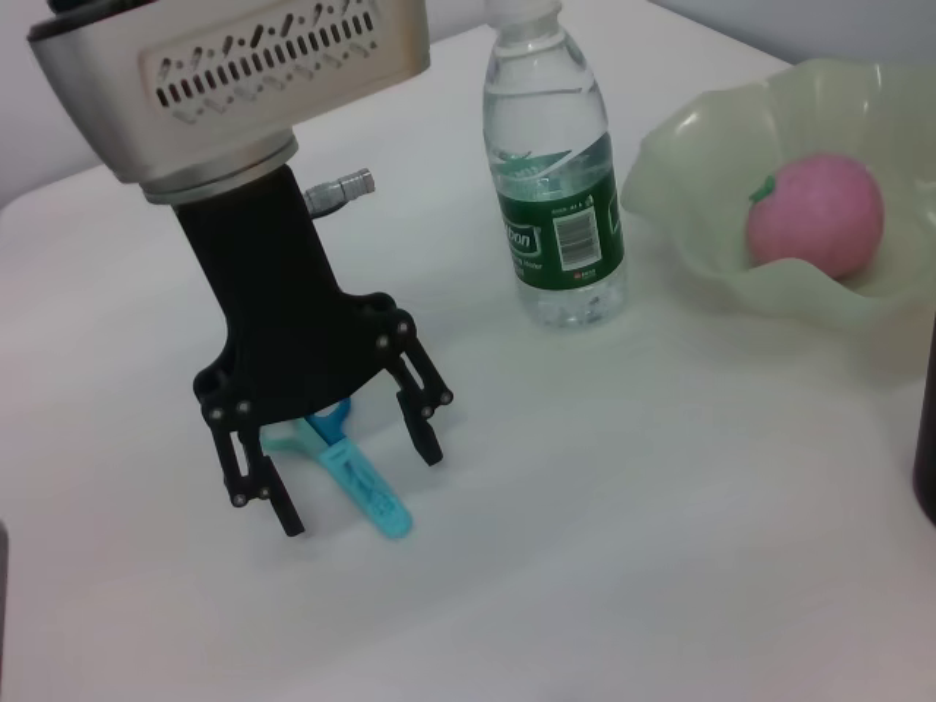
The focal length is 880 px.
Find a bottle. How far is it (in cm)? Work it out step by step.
Location: (555, 182)
Edges: (490, 169), (612, 154)
Size in pixels = √((612 - 490)² + (169 - 154)²) = 123 px
Actual size ≈ 5.8 cm
Distance = focal length · actual size / size in pixels = 880 · 5.8 / 123 = 41.5 cm
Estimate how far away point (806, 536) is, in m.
0.34
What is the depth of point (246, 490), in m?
0.36
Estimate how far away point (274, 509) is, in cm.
37.9
